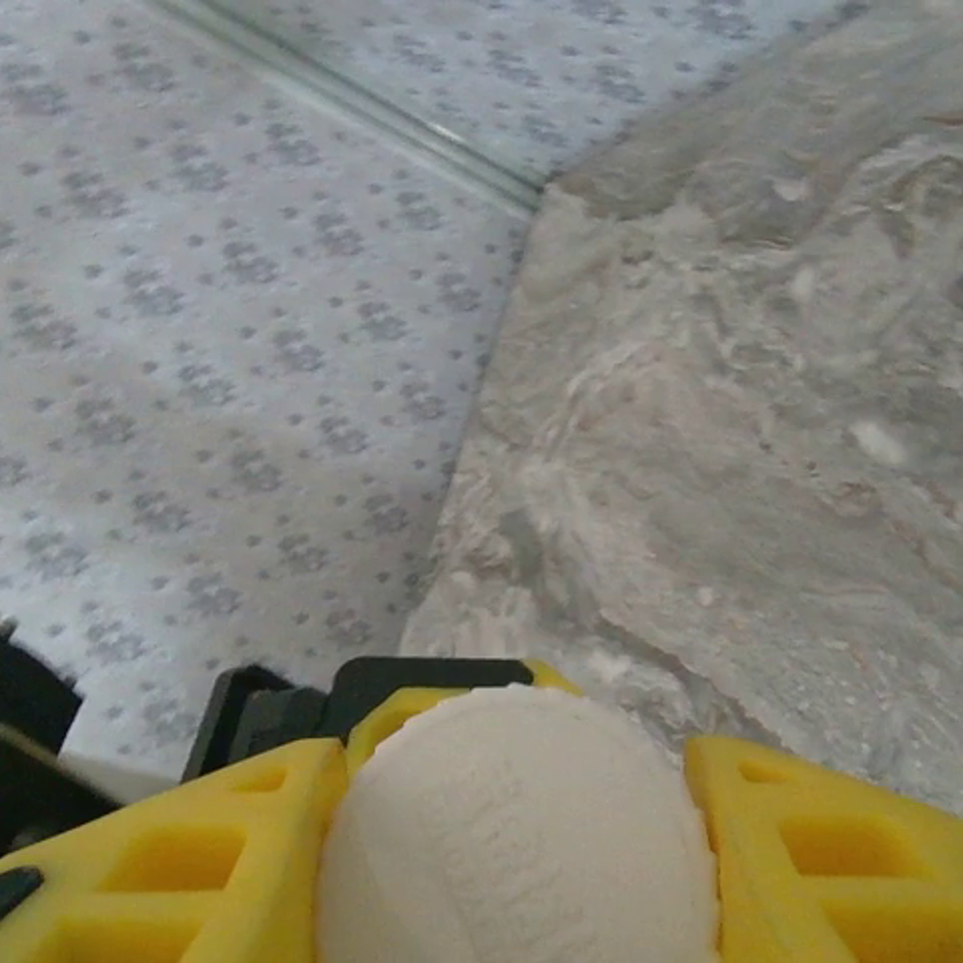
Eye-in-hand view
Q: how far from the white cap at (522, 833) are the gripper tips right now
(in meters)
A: 0.015 m.
